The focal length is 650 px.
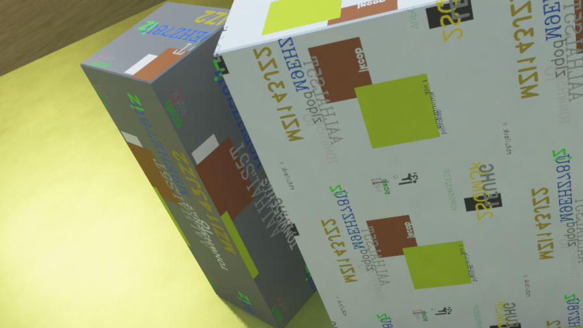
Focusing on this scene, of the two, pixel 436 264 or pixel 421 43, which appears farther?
pixel 436 264

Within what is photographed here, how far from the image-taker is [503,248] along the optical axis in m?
0.347

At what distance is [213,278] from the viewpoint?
472mm

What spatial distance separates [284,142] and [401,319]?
15.0 cm

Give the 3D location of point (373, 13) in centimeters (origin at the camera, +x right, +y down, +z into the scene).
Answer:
(3.4, -6.3, 26.9)

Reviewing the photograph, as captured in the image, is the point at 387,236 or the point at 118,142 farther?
the point at 118,142

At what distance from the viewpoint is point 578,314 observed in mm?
375

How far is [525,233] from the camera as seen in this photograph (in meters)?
0.339

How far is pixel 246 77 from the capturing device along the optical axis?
0.294m

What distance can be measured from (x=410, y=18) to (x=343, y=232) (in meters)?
0.131

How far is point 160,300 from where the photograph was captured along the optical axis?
50.8 cm

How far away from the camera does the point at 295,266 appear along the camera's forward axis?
0.442m

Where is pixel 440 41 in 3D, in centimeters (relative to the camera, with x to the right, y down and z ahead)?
(6.3, -5.1, 27.2)

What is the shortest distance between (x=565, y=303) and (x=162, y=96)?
9.97 inches

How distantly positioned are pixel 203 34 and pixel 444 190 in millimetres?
150

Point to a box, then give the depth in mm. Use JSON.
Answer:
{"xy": [202, 157], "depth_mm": 359}

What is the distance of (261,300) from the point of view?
431 mm

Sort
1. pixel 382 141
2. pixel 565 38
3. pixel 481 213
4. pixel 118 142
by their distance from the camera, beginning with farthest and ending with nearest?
1. pixel 118 142
2. pixel 481 213
3. pixel 382 141
4. pixel 565 38
